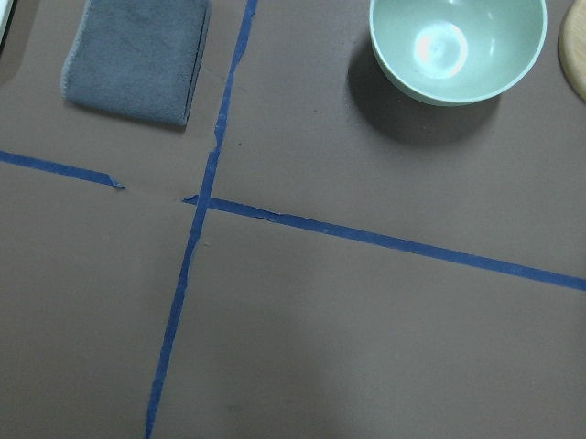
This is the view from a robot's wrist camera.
Is the spot at pixel (572,261) less than 60 centimetres out from the lens?
A) Yes B) No
A)
The spot at pixel (460,235): less than 15 centimetres from camera?
A) Yes B) No
B)
If you stretched a string from the spot at pixel (572,261) straight to the spot at pixel (428,342), how long would it be?
A) 14.2 centimetres B) 26.0 centimetres
A)
The spot at pixel (406,208) from the spot at pixel (76,315), distance?
A) 128.2 centimetres B) 79.8 centimetres C) 49.7 centimetres D) 30.9 centimetres
D)
